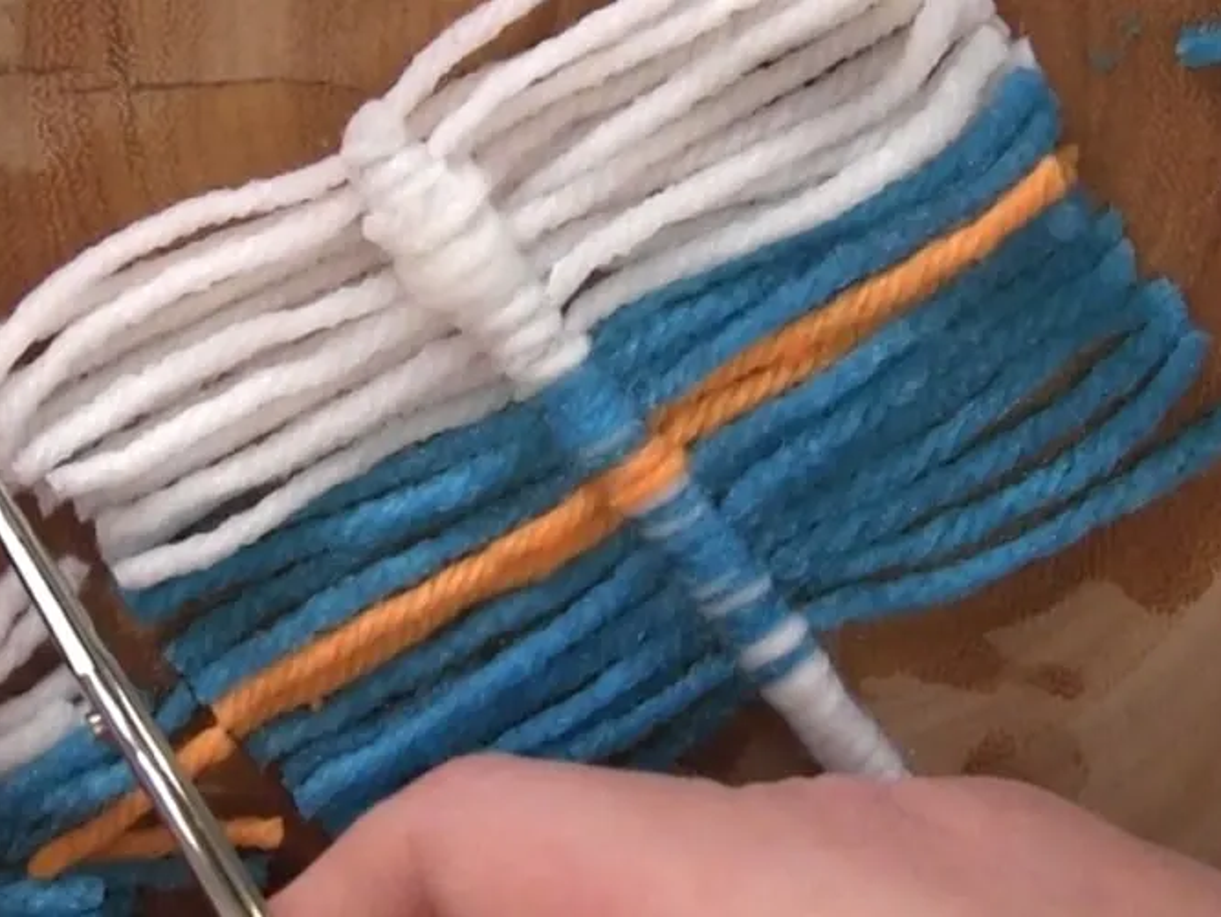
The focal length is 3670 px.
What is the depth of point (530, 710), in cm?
32.3
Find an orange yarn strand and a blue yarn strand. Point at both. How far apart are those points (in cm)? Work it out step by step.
Orange yarn strand: pixel (578, 510), depth ≈ 31.6 cm
Blue yarn strand: pixel (1055, 529), depth ≈ 33.1 cm
Gap in the image plane ≈ 4.3 cm
Depth gap = 33.1 - 31.6 = 1.5 cm
Distance = sqrt(gap in the image plane^2 + depth gap^2) = sqrt(4.3^2 + 1.5^2) = 4.6 cm
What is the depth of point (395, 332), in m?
0.314
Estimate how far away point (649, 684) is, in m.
0.326
